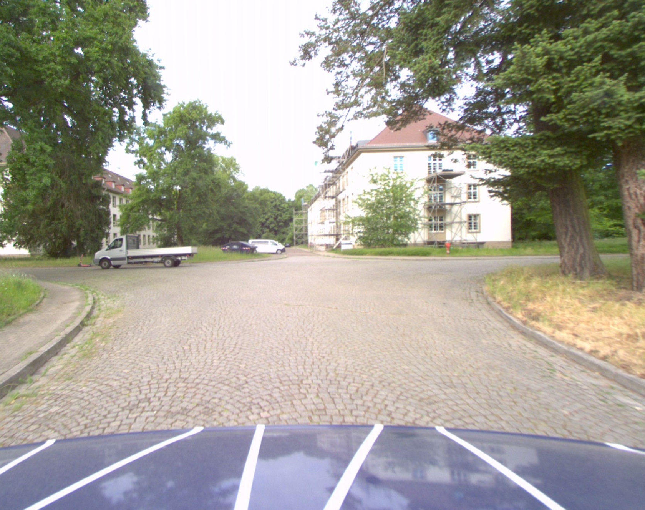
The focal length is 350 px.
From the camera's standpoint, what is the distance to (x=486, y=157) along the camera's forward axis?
800 centimetres

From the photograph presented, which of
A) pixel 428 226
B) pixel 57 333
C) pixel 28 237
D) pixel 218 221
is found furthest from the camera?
pixel 218 221

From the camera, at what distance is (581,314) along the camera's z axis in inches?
284

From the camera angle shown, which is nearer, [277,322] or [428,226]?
[277,322]

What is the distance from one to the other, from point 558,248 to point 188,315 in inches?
357

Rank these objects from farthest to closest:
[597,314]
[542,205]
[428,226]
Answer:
[428,226] → [542,205] → [597,314]

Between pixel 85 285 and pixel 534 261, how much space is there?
26224 millimetres

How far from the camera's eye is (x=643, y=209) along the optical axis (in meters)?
7.43

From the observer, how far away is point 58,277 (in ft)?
57.4

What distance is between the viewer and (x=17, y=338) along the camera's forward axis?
552 cm

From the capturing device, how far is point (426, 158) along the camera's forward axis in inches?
1683

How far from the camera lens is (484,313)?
29.8 feet

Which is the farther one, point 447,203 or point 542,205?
point 447,203

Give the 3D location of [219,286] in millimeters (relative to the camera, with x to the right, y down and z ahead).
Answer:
(-3977, 1194, 12698)

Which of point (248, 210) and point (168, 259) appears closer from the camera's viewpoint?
point (168, 259)

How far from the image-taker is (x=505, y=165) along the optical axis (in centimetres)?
786

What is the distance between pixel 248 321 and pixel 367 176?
121 feet

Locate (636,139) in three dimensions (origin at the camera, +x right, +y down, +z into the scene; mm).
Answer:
(4839, -1836, 6513)

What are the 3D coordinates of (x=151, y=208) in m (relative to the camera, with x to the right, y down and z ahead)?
(-23.55, -6.27, 44.19)

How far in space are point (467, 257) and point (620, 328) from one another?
2468cm

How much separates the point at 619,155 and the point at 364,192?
101ft

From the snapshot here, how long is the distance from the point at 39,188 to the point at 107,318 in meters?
8.24

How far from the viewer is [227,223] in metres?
60.3
